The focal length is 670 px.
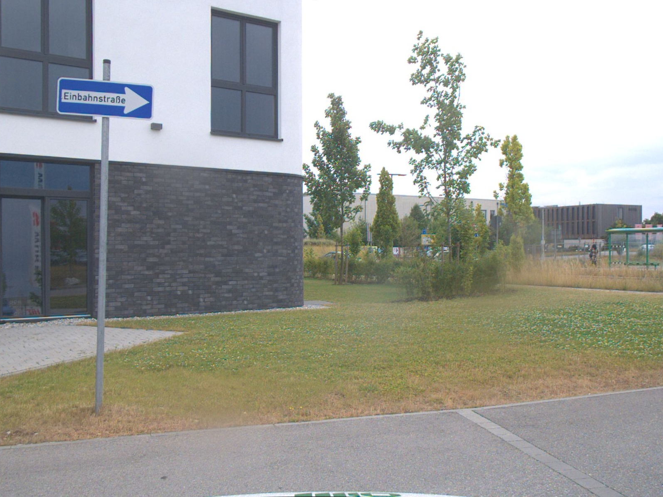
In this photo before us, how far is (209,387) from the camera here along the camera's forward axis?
22.4 ft

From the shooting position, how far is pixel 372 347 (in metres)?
9.09

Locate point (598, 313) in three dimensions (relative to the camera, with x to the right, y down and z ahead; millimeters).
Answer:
(4851, 1128, 12324)

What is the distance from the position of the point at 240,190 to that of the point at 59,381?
25.0 feet

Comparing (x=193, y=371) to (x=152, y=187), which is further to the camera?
(x=152, y=187)

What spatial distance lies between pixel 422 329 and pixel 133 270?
5.84 m

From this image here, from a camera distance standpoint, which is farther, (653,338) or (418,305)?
(418,305)

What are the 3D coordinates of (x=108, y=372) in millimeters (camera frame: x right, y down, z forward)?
(-2610, 1381, 7774)

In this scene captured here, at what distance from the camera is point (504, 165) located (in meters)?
29.2

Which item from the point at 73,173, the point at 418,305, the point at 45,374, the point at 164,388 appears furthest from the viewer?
the point at 418,305

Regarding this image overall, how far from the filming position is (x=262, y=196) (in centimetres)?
1463

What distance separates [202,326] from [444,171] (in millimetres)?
9198

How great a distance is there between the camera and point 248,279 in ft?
47.5

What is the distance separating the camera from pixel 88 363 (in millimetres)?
8222

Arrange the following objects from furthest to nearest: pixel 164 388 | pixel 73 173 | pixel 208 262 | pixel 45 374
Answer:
pixel 208 262
pixel 73 173
pixel 45 374
pixel 164 388

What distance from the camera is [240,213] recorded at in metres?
14.3

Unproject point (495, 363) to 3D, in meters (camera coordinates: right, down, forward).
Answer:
(1.91, 1.28, 7.87)

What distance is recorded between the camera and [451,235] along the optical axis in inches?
729

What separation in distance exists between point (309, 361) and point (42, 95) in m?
7.89

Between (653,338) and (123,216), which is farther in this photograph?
(123,216)

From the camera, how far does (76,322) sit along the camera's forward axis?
12.2 m

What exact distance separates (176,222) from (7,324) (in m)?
3.62

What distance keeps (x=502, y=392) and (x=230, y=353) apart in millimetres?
3659
